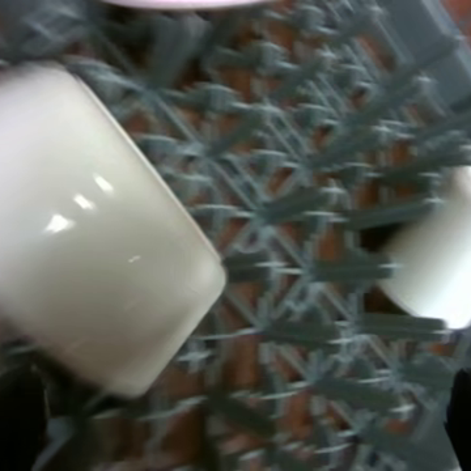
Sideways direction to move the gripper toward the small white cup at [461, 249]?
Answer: right
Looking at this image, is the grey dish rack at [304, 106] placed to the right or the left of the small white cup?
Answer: left
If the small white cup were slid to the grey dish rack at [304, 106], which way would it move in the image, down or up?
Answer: up
